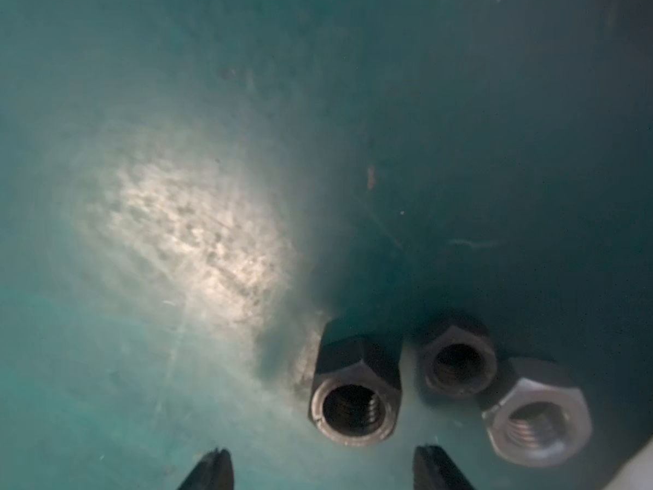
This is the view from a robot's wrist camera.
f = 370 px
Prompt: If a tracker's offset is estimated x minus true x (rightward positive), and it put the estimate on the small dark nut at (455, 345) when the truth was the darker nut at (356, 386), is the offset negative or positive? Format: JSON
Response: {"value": "positive"}

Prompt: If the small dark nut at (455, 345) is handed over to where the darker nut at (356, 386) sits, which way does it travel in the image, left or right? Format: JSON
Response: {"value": "left"}

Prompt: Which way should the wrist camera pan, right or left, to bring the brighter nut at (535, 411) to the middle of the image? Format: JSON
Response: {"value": "right"}

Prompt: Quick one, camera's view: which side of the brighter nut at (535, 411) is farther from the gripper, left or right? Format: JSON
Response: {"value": "right"}

